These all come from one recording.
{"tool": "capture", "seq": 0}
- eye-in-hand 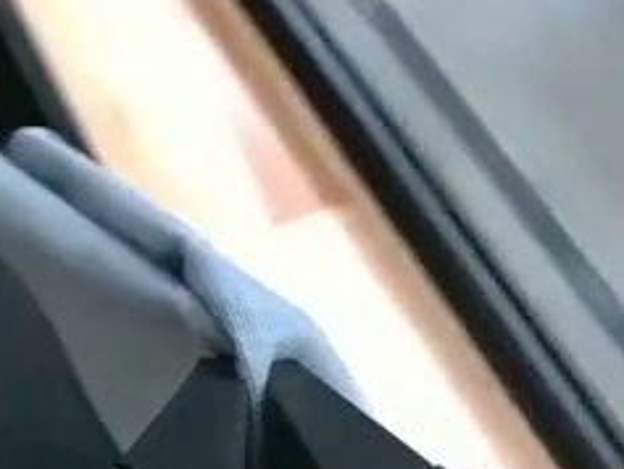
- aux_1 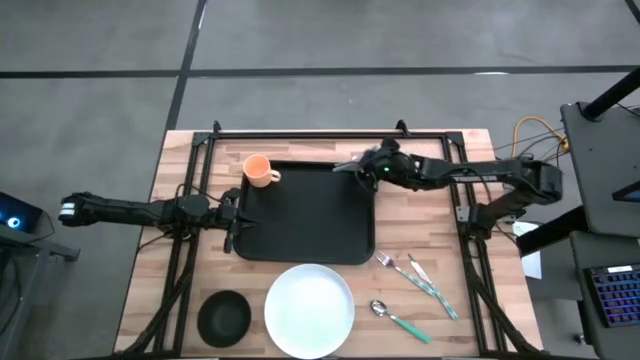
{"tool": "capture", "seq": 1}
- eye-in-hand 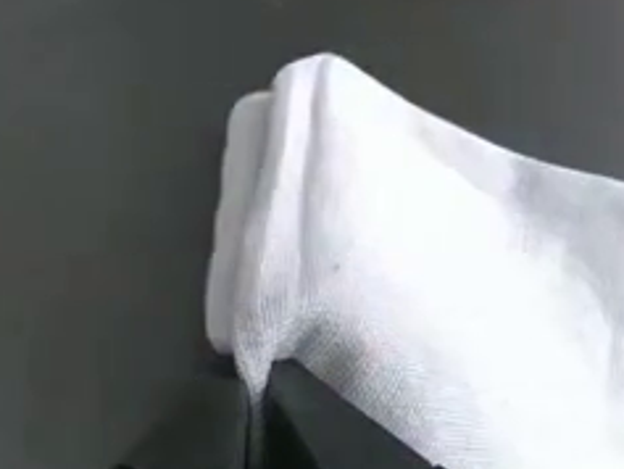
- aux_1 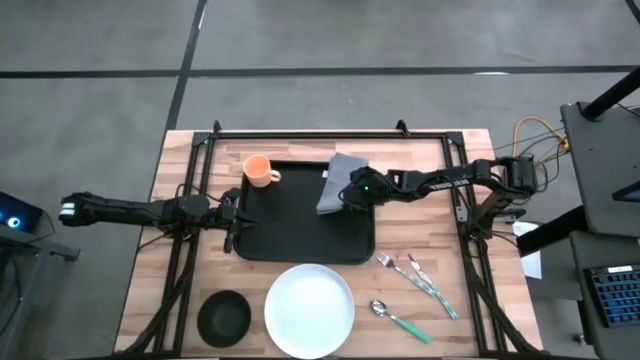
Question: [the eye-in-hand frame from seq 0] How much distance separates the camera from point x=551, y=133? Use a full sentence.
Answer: Point x=551, y=133 sits 1968 millimeters from the camera.

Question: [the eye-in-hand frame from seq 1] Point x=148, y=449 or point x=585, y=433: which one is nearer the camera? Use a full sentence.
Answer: Of point x=148, y=449 and point x=585, y=433, the shallower in depth is point x=148, y=449.

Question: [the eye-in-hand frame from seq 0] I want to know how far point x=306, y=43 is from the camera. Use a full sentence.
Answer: Seen from the camera, point x=306, y=43 lies at a depth of 344 millimeters.

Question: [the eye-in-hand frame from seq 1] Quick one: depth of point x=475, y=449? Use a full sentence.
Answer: From the lens, point x=475, y=449 is about 140 millimeters away.

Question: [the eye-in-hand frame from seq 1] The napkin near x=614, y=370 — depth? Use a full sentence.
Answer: From the lens, the napkin near x=614, y=370 is about 157 millimeters away.

